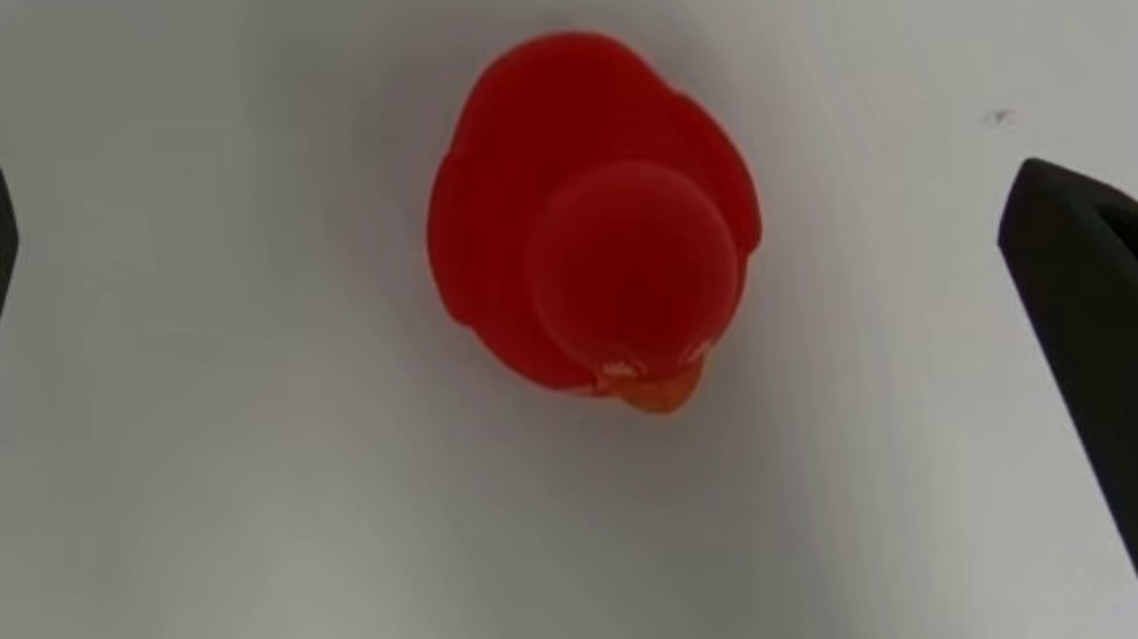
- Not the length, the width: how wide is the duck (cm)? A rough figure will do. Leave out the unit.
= 5
